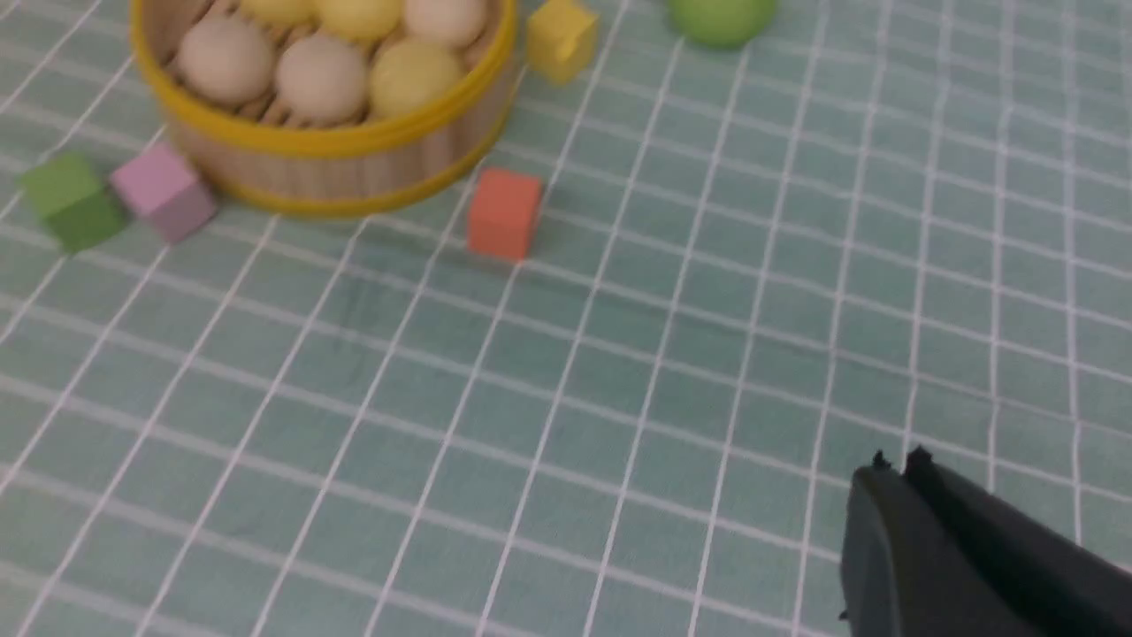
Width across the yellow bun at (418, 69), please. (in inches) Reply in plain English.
That'd be about 2.1 inches.
